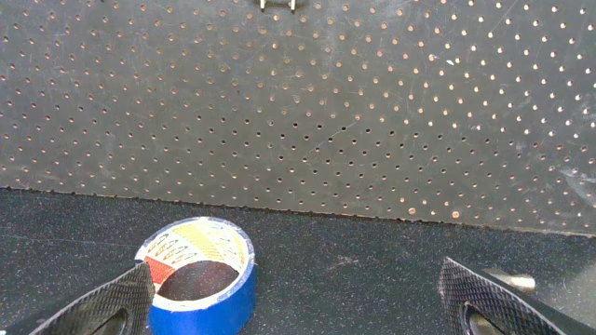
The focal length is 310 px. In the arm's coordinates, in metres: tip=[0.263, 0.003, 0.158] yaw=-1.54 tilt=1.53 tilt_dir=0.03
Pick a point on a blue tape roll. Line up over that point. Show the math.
Blue tape roll: pixel (216, 314)
Going straight down, the gripper lands: below the picture
Offset right in the picture ≈ -0.047 m
Offset up in the picture ≈ 0.056 m
Picture right, in the arm's axes = (cos(yaw), sin(yaw)) = (cos(-1.54), sin(-1.54)) = (0.031, -1.000)
Picture up, in the arm's axes = (-sin(yaw), cos(yaw)) = (1.000, 0.031)
Move = offset right × picture right + offset up × picture up = -0.047 × (0.031, -1.000) + 0.056 × (1.000, 0.031) = (0.055, 0.049) m
New position = tip + move = (0.263, 0.003) + (0.055, 0.049) = (0.318, 0.052) m
Length of the move = √(0.055² + 0.049²) = 0.074 m
Lined up before moving (within 0.02 m)? 0.074 ≥ 0.02, so no
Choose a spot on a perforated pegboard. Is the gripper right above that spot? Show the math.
Perforated pegboard: pixel (382, 108)
Going straight down, the gripper lands: below the picture
Offset right in the picture ≈ 0.085 m
Offset up in the picture ≈ 0.231 m
Picture right, in the arm's axes = (cos(yaw), sin(yaw)) = (cos(-1.54), sin(-1.54)) = (0.031, -1.000)
Picture up, in the arm's axes = (-sin(yaw), cos(yaw)) = (1.000, 0.031)
Move = offset right × picture right + offset up × picture up = 0.085 × (0.031, -1.000) + 0.231 × (1.000, 0.031) = (0.234, -0.078) m
New position = tip + move = (0.263, 0.003) + (0.234, -0.078) = (0.497, -0.075) m
Length of the move = √(0.234² + (-0.078)²) = 0.247 m
Lined up (within 0.02 m)? 0.247 ≥ 0.02, so no
